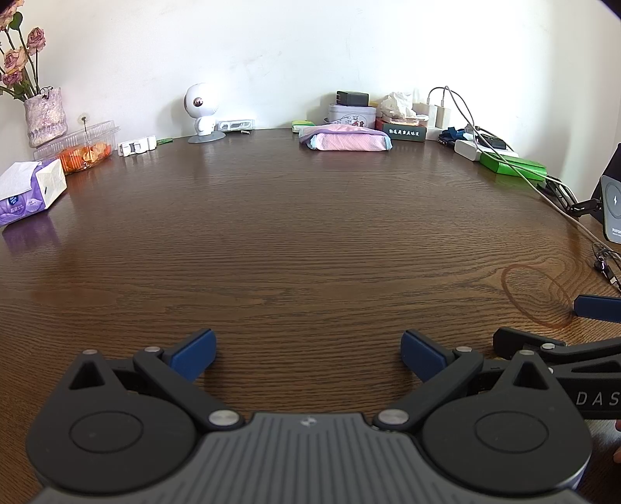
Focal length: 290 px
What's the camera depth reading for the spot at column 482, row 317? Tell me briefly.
That's 171mm.
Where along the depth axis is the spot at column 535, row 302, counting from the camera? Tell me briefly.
The depth is 179mm.
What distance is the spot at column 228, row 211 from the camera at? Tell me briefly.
Close to 287mm.
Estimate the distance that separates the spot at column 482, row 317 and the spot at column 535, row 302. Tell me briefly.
Roughly 63mm.
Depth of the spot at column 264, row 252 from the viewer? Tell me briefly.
229mm, roughly.
